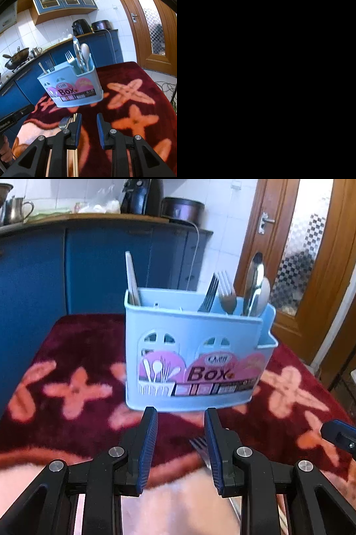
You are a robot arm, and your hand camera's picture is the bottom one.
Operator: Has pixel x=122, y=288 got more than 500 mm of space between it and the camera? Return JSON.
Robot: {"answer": true}
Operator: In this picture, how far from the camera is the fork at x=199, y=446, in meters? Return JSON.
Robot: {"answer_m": 0.216}
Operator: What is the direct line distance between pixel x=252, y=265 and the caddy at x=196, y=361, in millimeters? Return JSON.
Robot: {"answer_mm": 148}
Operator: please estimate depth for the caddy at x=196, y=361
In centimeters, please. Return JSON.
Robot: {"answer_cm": 21.9}
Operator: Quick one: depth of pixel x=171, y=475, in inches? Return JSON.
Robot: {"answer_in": 7.2}
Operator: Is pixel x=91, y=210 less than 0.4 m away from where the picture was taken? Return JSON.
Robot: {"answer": false}
